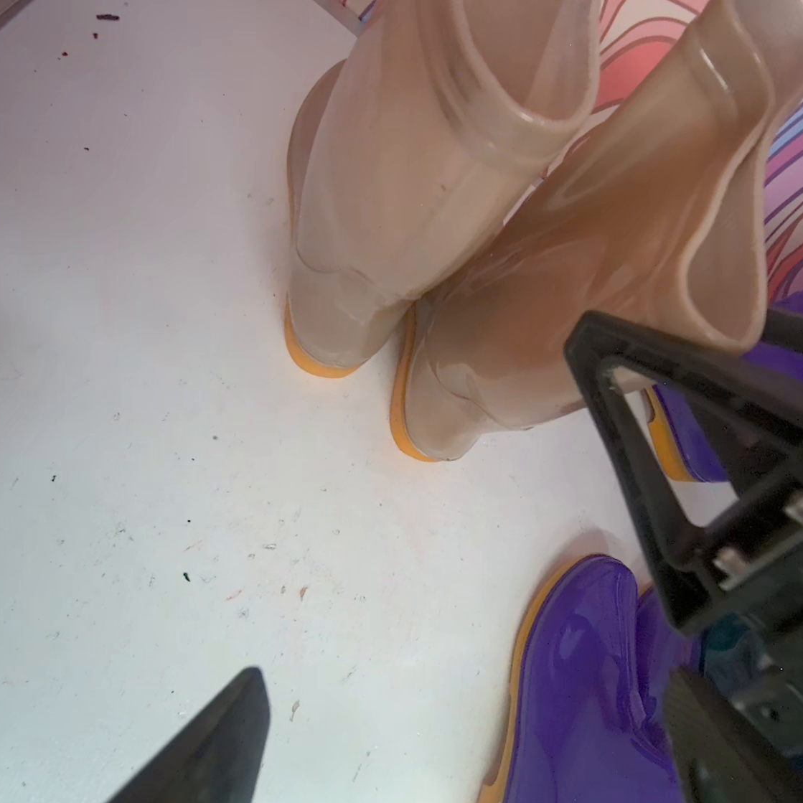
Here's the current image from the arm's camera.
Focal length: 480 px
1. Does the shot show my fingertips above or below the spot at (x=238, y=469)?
below
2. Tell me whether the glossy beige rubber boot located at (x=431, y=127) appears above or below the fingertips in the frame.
above
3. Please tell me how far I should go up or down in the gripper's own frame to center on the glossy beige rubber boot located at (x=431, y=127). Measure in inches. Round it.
4 in up
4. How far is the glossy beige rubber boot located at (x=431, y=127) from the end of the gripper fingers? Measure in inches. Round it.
~6 in
